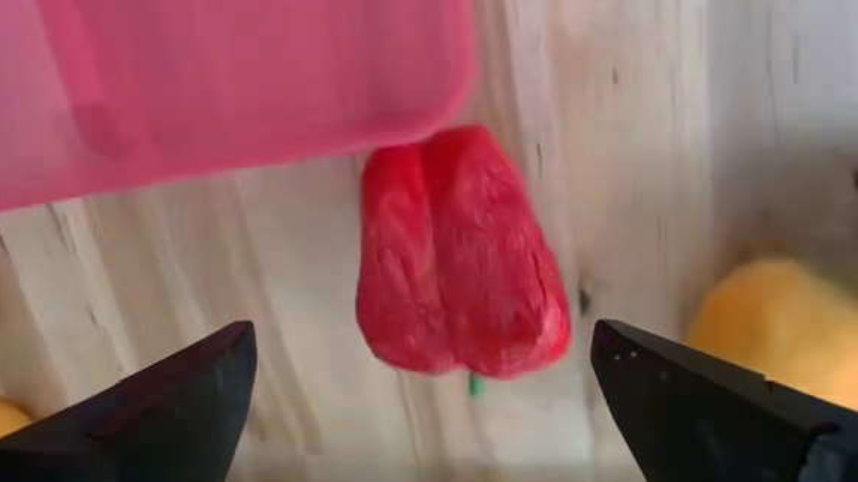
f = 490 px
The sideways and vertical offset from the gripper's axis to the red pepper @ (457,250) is 0.8 cm right and 1.1 cm up.
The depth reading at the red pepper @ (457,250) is 13.2 cm.
